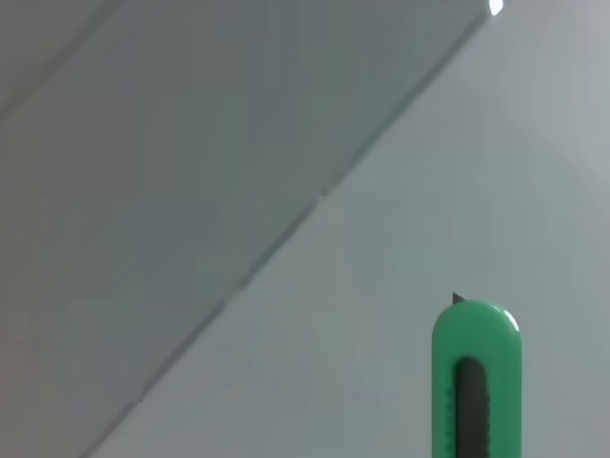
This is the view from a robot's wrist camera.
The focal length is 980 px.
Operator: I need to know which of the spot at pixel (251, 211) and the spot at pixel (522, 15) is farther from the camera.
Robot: The spot at pixel (522, 15)
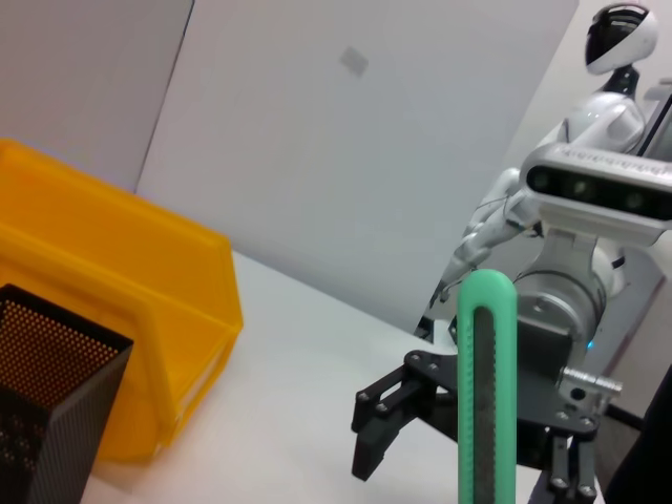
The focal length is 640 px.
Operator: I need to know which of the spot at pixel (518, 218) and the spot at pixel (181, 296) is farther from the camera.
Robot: The spot at pixel (518, 218)
